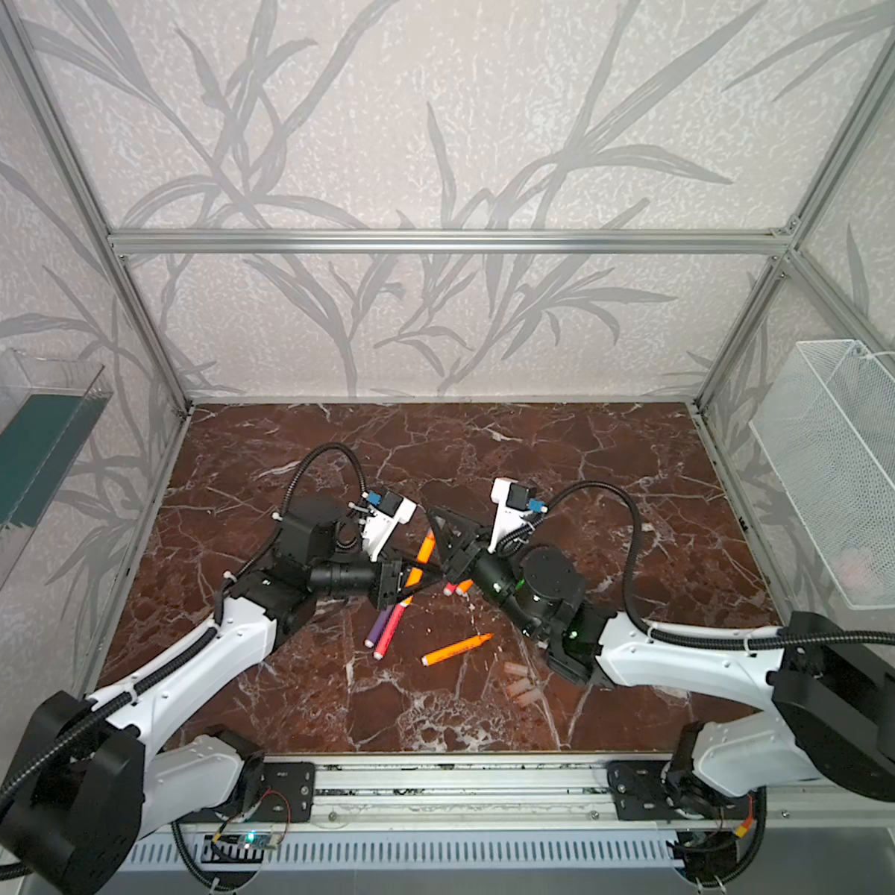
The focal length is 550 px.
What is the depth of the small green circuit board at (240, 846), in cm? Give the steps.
Opposite edges: (202, 846), (277, 846)
Real size: about 9.5 cm
Apparent size = 277 - 202 = 75 px
Depth = focal length * real size / apparent size = 550 * 9.5 / 75 = 69.7 cm
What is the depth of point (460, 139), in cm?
86.2
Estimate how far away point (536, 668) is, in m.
0.86
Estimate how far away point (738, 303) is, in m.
1.09
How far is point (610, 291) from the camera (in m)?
1.07
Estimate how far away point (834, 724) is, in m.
0.42
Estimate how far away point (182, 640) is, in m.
0.52
